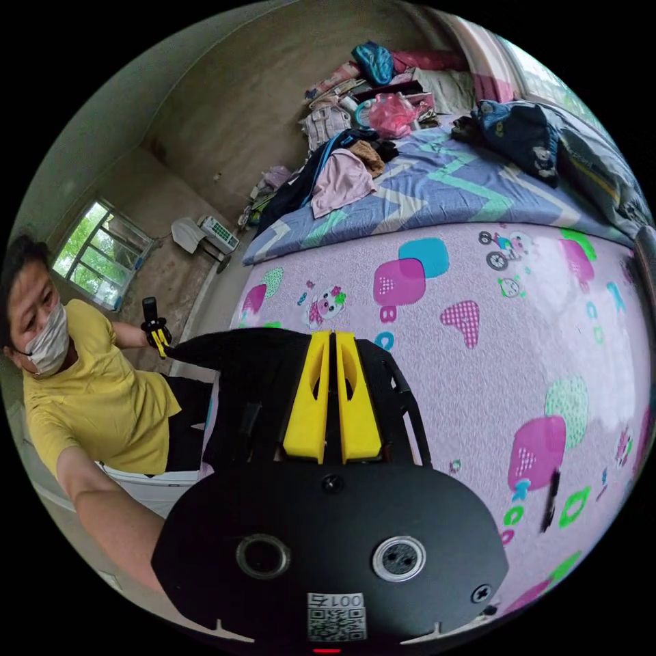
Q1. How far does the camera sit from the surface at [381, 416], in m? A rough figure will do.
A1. 0.07 meters

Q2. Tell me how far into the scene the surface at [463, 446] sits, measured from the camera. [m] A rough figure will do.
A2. 0.25 meters

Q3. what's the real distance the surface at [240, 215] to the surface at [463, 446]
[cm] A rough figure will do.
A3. 370 centimeters

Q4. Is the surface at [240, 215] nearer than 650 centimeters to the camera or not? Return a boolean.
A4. true

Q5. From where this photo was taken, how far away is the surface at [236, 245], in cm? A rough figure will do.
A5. 270 centimeters

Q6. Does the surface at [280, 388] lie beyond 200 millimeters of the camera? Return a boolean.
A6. false

